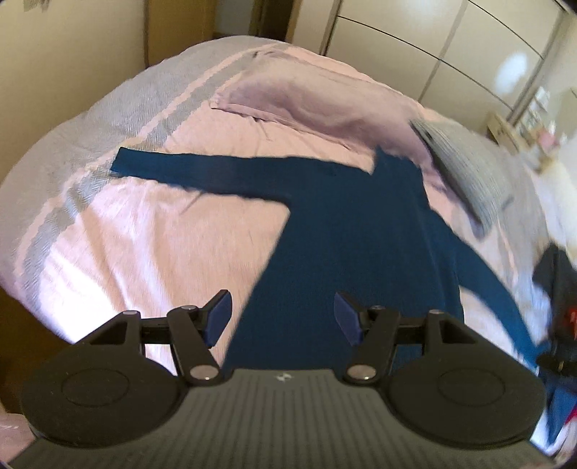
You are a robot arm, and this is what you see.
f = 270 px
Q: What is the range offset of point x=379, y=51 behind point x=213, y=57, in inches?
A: about 29.6 inches
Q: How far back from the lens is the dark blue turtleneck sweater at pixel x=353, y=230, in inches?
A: about 21.0 inches
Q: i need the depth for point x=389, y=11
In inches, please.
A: about 51.8 inches
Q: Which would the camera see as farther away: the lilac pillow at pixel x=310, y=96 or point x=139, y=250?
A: the lilac pillow at pixel x=310, y=96
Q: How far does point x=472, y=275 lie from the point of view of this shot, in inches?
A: about 21.5 inches
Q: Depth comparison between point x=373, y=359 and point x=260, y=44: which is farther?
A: point x=260, y=44
